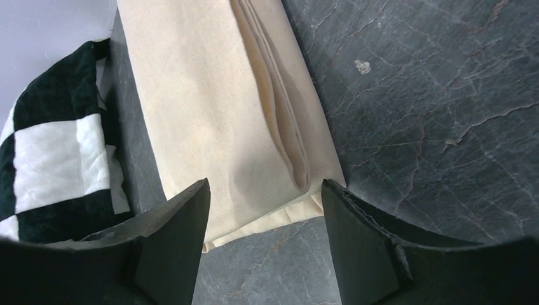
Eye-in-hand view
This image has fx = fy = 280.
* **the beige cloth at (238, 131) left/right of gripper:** left
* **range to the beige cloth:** 7 inches
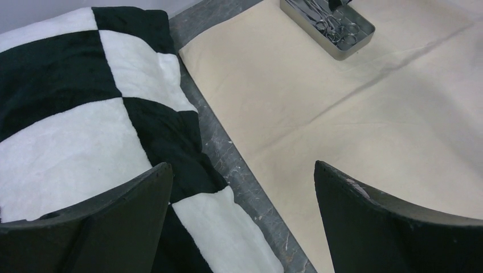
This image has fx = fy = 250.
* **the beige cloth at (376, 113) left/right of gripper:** right
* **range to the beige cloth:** 17 inches
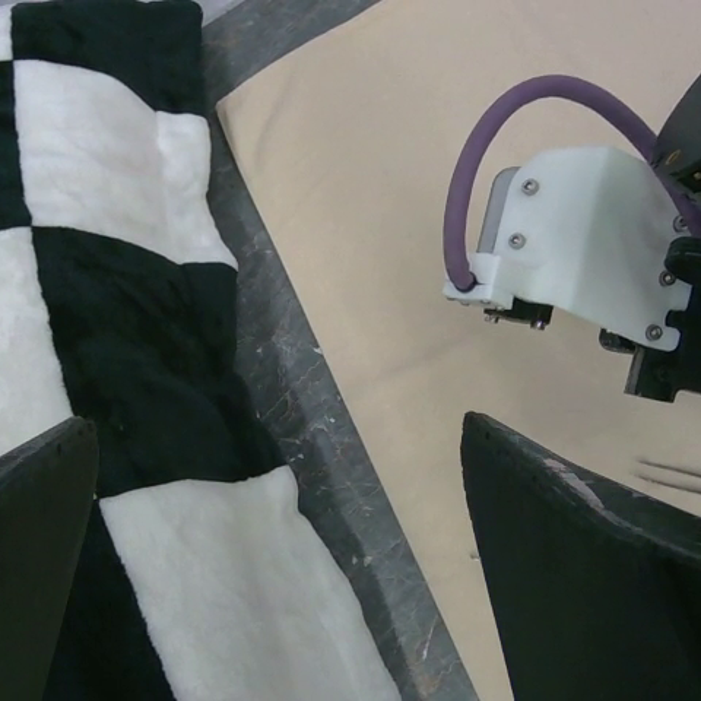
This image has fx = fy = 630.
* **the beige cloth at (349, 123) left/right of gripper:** right
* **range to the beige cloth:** 19 inches
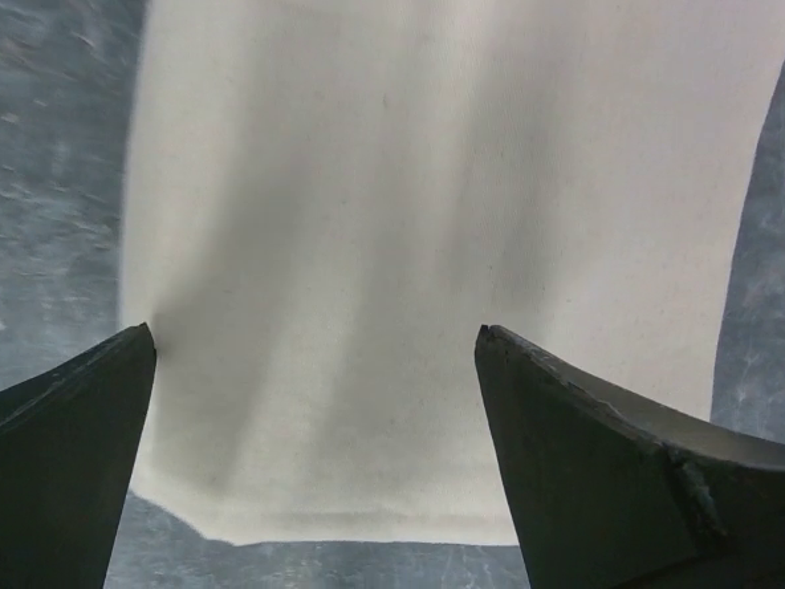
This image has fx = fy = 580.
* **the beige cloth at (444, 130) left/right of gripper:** right
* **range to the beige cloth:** 7 inches
